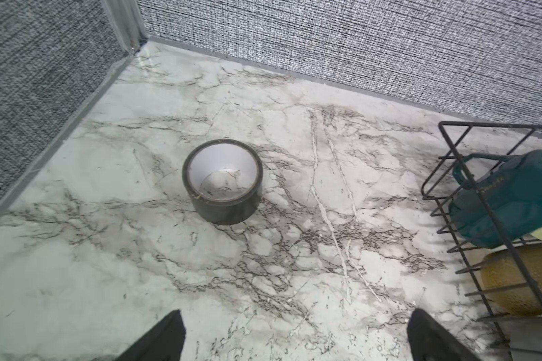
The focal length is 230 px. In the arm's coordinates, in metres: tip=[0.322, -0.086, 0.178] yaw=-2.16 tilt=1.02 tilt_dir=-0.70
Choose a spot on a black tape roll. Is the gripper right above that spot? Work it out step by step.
Black tape roll: at (222, 165)
Going straight down, the gripper lands at: (264, 335)
Offset right in the picture ≈ -0.070 m
Offset up in the picture ≈ 0.196 m
Picture right, in the arm's axes = (cos(yaw), sin(yaw)) = (cos(-2.16), sin(-2.16)) = (-0.556, -0.831)
Picture up, in the arm's axes = (-sin(yaw), cos(yaw)) = (0.831, -0.556)
Move = offset right × picture right + offset up × picture up = -0.070 × (-0.556, -0.831) + 0.196 × (0.831, -0.556) = (0.202, -0.051) m
Target = tip + move = (0.322, -0.086) + (0.202, -0.051) = (0.524, -0.137) m
Length of the move = √(0.202² + (-0.051)²) = 0.208 m
Lined up (within 0.02 m)? 0.208 ≥ 0.02, so no
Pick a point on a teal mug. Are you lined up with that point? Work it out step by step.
Teal mug: at (535, 189)
Going straight down, the gripper lands at: (264, 335)
Offset right in the picture ≈ 0.267 m
Offset up in the picture ≈ 0.119 m
Picture right, in the arm's axes = (cos(yaw), sin(yaw)) = (cos(-2.16), sin(-2.16)) = (-0.556, -0.831)
Picture up, in the arm's axes = (-sin(yaw), cos(yaw)) = (0.831, -0.556)
Move = offset right × picture right + offset up × picture up = 0.267 × (-0.556, -0.831) + 0.119 × (0.831, -0.556) = (-0.050, -0.288) m
Target = tip + move = (0.322, -0.086) + (-0.050, -0.288) = (0.272, -0.374) m
Length of the move = √((-0.050)² + (-0.288)²) = 0.292 m
Lined up (within 0.02 m)? 0.292 ≥ 0.02, so no
